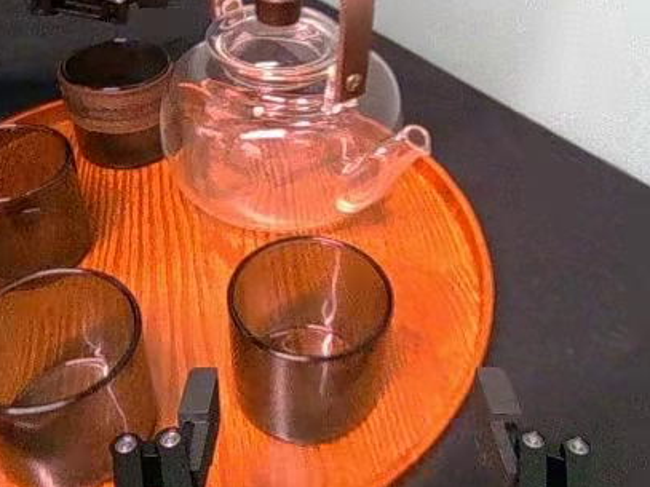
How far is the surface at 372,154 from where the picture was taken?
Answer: Depth: 314 millimetres.
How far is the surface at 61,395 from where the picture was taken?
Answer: Depth: 276 millimetres.
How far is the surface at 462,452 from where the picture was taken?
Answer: Depth: 271 millimetres.
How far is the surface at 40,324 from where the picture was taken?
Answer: Depth: 265 millimetres.
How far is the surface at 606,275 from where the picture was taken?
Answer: Depth: 353 millimetres.
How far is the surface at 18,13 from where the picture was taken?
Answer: Depth: 574 millimetres.
